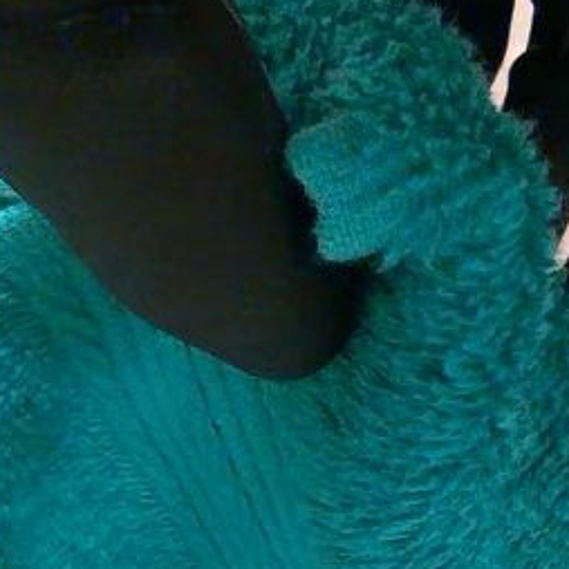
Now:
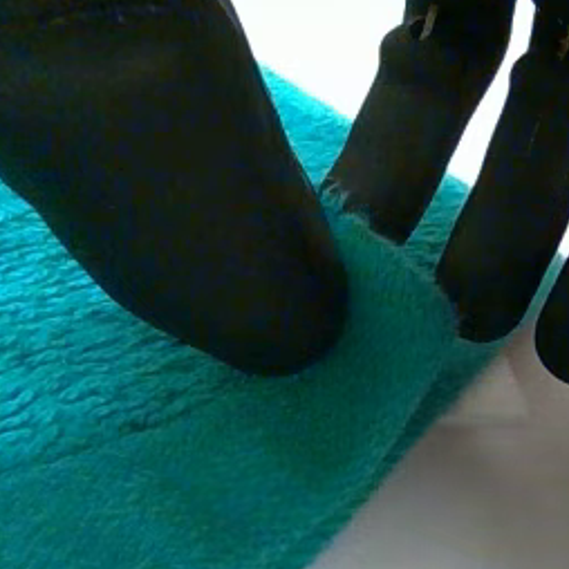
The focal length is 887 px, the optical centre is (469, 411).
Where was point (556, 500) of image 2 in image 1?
out of view
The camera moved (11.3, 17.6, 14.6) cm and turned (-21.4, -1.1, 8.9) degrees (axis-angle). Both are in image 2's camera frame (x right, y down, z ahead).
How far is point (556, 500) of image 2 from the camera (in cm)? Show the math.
Match in image 1: out of view, so can't triangulate
Depth by eye: about 14.3 cm
